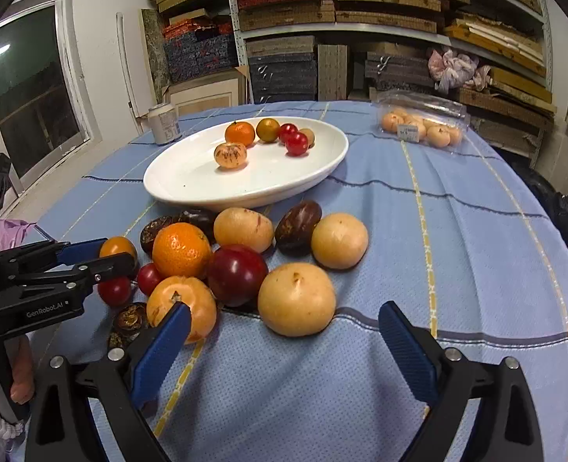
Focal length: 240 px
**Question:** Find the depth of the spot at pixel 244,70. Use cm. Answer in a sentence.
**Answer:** From the lens, the spot at pixel 244,70 is about 113.8 centimeters away.

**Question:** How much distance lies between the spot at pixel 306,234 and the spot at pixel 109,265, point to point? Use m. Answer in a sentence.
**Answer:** The distance of the spot at pixel 306,234 from the spot at pixel 109,265 is about 0.150 meters.

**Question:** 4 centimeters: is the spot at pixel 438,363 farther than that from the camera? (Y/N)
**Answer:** Y

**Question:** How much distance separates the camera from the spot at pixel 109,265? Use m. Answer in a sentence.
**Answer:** The spot at pixel 109,265 lies at roughly 0.142 meters from the camera.

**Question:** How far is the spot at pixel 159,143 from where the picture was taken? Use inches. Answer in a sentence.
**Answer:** The distance from the camera to the spot at pixel 159,143 is 18.1 inches.

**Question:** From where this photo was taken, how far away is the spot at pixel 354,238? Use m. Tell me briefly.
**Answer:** The spot at pixel 354,238 sits 0.163 meters from the camera.

